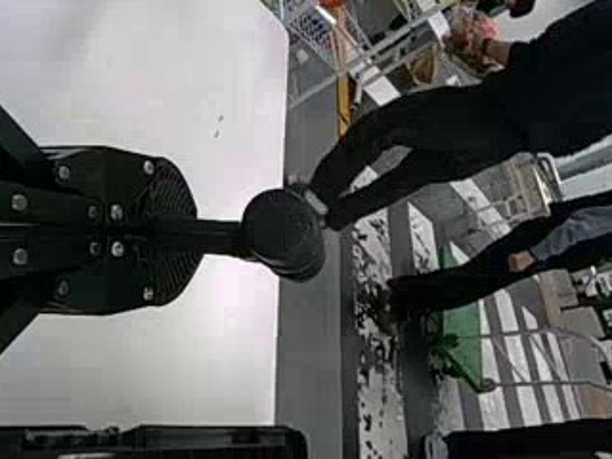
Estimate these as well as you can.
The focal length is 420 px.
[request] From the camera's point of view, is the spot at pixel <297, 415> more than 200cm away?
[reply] no
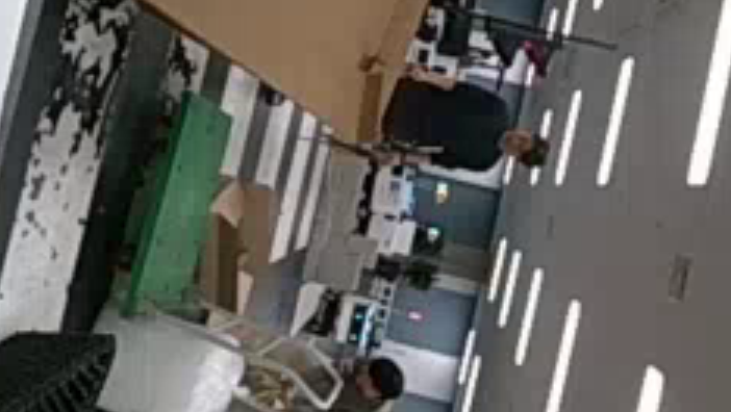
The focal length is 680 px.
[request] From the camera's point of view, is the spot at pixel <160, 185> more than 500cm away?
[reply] no
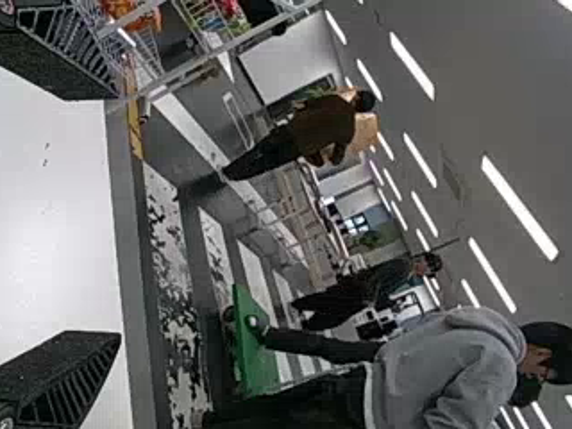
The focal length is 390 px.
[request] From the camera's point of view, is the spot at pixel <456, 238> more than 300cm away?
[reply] yes
